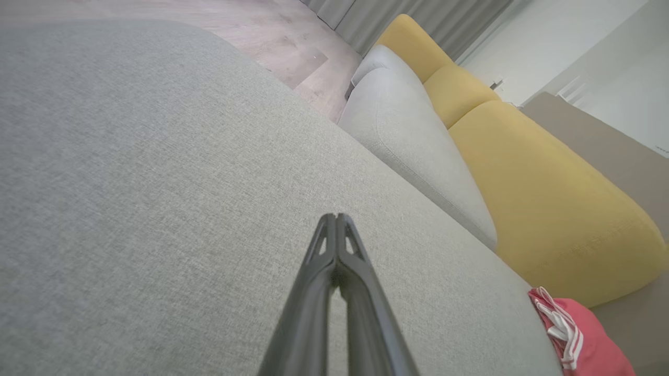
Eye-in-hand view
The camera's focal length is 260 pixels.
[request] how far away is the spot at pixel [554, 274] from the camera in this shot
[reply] 72.1 cm.
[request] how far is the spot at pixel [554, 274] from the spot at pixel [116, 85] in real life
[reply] 102.0 cm.
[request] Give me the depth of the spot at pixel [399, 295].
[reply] 23.9 cm.
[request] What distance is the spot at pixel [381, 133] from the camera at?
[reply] 69.0 cm.
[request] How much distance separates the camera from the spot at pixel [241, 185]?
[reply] 20.5 cm.
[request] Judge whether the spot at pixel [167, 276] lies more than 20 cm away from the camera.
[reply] No.
